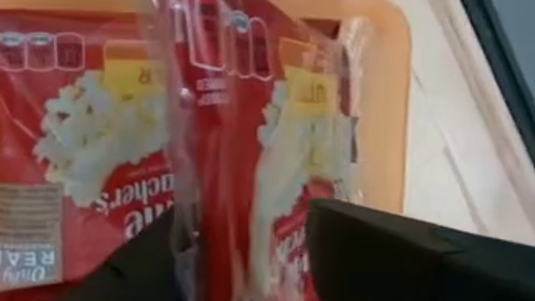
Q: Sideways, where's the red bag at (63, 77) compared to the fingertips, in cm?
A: 6.0 centimetres to the left, approximately.
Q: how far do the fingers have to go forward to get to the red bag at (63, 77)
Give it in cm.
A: The red bag at (63, 77): 7.6 centimetres.
